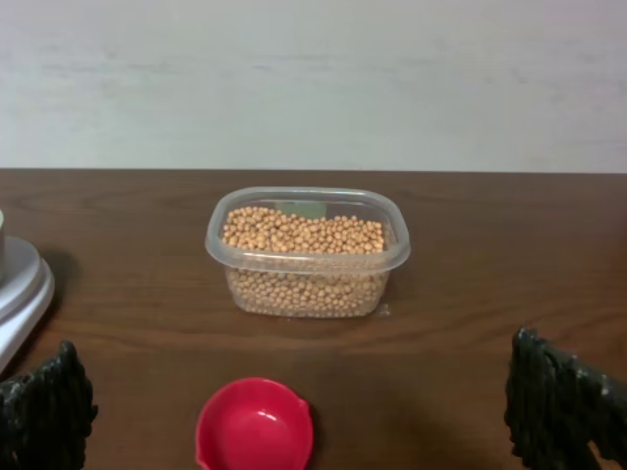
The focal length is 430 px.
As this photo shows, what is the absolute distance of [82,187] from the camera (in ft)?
1.81

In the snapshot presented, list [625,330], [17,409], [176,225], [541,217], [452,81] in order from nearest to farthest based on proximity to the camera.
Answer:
1. [17,409]
2. [625,330]
3. [176,225]
4. [541,217]
5. [452,81]

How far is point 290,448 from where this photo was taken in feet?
0.80

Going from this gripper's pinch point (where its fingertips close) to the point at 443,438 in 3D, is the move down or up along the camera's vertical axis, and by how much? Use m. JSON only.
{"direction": "down", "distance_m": 0.094}

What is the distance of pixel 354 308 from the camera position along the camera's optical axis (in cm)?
35.1

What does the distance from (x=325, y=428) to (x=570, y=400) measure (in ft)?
0.73

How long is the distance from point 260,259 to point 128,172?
38.3cm

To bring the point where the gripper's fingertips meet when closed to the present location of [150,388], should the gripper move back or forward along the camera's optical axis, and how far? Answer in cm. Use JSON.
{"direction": "forward", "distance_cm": 19.3}

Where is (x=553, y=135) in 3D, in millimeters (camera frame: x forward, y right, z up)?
(629, 345, 145)

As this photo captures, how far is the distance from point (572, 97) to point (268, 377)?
0.57 metres

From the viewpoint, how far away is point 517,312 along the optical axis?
377 mm

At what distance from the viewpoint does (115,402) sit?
0.911 feet

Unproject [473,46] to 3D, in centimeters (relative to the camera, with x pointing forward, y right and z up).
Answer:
(55.9, 20.7, 24.5)

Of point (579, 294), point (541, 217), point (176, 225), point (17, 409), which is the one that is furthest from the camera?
point (541, 217)

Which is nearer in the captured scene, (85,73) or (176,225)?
(176,225)

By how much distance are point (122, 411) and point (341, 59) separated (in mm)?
474

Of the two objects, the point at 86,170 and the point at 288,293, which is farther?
the point at 86,170

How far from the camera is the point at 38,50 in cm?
51.5

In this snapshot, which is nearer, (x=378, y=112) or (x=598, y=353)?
(x=598, y=353)

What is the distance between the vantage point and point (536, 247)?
0.47 meters

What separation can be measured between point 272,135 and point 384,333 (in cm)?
35.2

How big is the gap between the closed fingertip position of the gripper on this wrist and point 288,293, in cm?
23.7

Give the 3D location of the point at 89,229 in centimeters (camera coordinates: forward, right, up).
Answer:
(46.2, -25.3, 0.7)

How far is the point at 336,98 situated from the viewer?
0.58 metres

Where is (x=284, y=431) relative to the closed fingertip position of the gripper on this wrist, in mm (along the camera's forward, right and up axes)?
(156, -12, -82)

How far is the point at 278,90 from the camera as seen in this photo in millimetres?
566

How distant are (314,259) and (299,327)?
0.07 m
